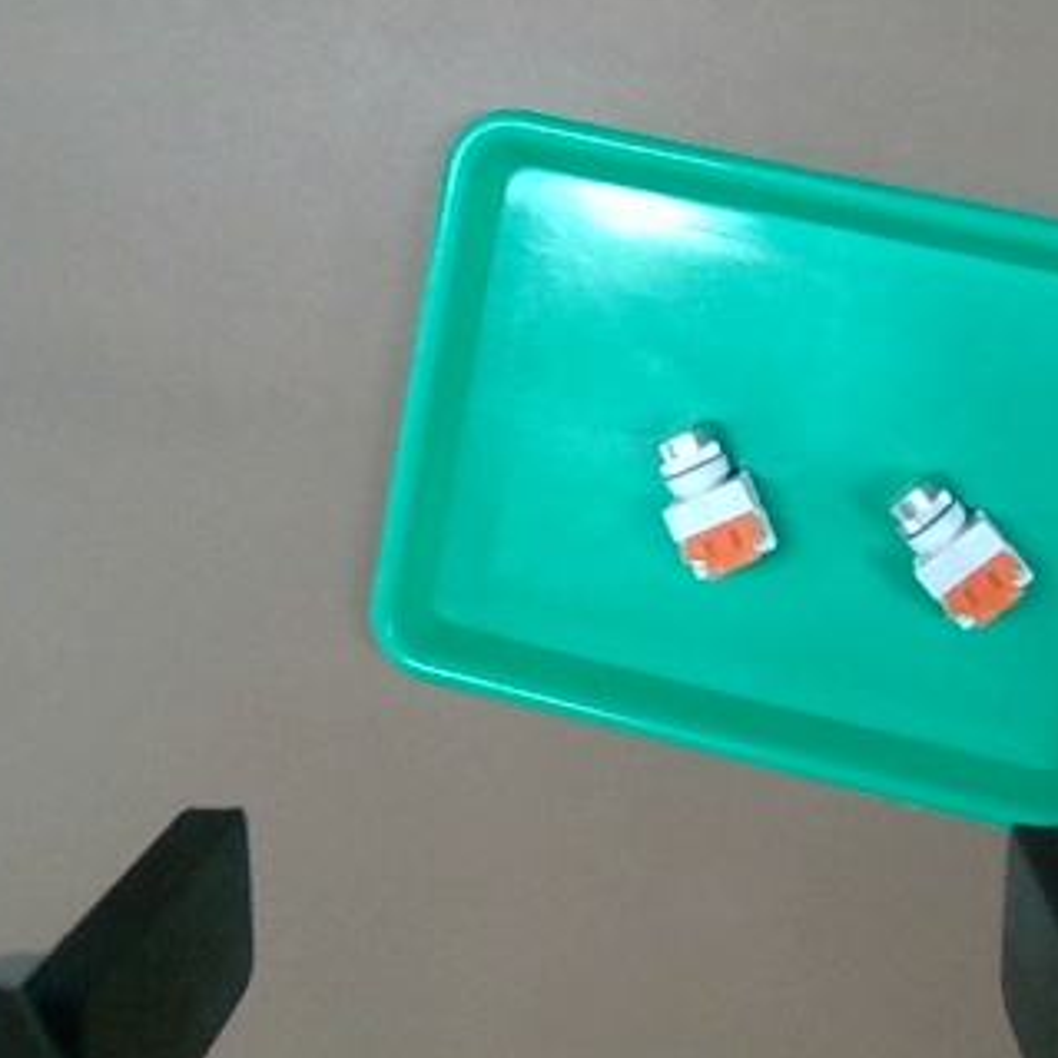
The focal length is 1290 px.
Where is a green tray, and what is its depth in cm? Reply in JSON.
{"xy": [873, 339], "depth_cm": 55.3}
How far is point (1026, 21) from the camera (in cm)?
52.9
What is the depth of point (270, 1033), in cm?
63.3
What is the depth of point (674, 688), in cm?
58.0
